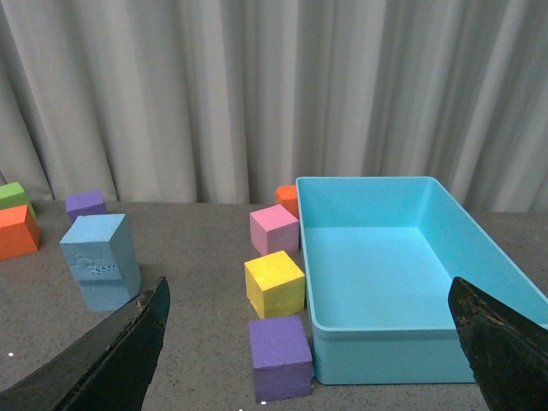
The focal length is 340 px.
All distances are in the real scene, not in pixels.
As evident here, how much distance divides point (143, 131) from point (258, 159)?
0.233 m

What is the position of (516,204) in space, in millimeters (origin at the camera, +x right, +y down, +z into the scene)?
(499, -11, 696)

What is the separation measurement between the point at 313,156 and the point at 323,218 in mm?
163

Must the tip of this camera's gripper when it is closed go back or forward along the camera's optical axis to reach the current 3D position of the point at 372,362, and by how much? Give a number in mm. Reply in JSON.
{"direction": "forward", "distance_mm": 242}

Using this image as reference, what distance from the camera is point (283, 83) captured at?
2.043 feet

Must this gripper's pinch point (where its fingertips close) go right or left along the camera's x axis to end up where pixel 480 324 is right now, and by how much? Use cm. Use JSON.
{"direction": "right", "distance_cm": 4.4}

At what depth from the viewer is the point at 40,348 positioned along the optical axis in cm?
41.1

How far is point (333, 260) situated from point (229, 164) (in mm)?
287

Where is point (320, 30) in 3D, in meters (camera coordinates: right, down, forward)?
(0.081, -0.318, 0.600)

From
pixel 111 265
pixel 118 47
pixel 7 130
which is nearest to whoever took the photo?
pixel 111 265

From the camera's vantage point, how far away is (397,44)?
0.597 m

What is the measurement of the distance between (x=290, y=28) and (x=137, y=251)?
1.493ft

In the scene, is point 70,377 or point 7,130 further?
point 7,130

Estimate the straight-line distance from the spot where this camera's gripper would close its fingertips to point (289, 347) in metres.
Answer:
0.271

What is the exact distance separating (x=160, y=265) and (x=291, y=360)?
29.7cm

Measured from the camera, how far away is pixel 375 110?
63.2 centimetres

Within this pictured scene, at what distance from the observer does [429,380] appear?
0.363 meters

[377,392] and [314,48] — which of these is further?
[314,48]

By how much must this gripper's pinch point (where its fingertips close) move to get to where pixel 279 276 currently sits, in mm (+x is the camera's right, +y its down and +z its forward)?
(-2, 61, 328)

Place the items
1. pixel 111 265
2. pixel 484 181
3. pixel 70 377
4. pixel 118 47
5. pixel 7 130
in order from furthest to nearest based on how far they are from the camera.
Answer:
pixel 484 181 > pixel 7 130 > pixel 118 47 > pixel 111 265 > pixel 70 377

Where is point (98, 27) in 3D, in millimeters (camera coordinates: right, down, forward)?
(-295, -305, 566)

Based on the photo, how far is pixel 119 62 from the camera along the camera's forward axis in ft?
1.906

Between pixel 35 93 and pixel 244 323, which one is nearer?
pixel 244 323

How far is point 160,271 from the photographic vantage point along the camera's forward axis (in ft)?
1.739

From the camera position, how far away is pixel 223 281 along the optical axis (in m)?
0.512

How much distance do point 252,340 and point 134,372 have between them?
28.9 cm

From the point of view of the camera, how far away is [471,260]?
0.463 m
